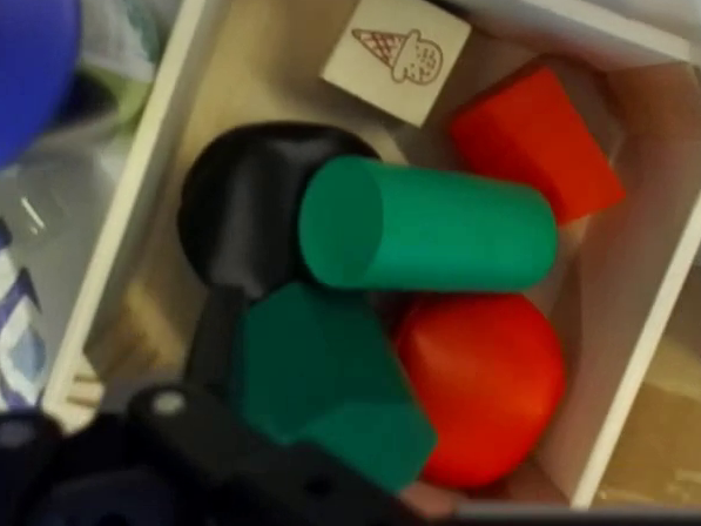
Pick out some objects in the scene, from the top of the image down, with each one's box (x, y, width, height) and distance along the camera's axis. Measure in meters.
- red rectangular block: [449, 61, 175, 163], 0.229 m
- black round object: [177, 122, 201, 177], 0.220 m
- green cylinder: [298, 157, 260, 135], 0.199 m
- dark green hexagonal block: [232, 283, 204, 209], 0.194 m
- red rounded block: [396, 295, 169, 195], 0.224 m

